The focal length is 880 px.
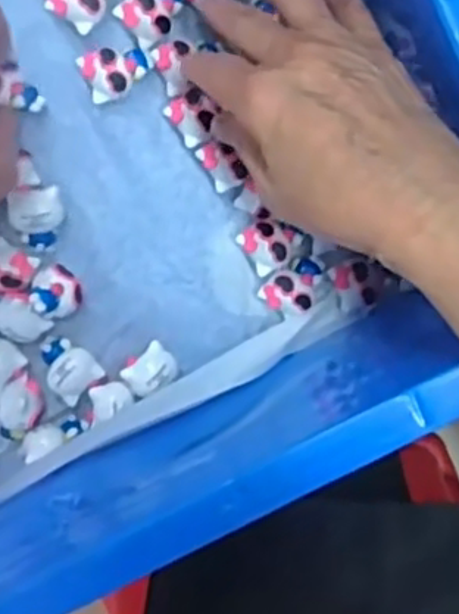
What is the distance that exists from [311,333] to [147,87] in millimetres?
151

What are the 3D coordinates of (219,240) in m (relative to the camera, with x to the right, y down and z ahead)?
(-0.005, -0.035, 0.459)

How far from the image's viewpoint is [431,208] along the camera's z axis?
29.9cm

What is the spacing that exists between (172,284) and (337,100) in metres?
0.174

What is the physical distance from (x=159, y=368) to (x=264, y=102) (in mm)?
176

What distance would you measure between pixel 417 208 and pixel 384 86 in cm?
5.6

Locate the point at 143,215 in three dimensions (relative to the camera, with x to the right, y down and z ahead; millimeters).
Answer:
(-44, -48, 460)

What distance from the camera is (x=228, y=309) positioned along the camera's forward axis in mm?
470

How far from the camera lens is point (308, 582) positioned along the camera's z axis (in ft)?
1.465

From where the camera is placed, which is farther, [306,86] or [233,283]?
[233,283]

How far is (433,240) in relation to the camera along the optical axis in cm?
29.7

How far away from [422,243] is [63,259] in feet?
0.725

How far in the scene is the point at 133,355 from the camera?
46.2 cm

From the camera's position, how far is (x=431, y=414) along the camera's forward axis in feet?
1.075

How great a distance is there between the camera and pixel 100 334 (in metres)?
0.466

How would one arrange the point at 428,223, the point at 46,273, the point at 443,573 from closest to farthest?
1. the point at 428,223
2. the point at 443,573
3. the point at 46,273

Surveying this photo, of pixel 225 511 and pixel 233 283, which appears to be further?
pixel 233 283

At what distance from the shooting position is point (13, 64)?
432 millimetres

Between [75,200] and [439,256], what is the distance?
0.740 ft

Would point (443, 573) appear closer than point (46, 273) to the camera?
Yes

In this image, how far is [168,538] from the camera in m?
0.339

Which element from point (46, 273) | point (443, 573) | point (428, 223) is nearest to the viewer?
point (428, 223)

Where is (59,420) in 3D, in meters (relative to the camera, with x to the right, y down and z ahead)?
(-0.086, 0.057, 0.471)
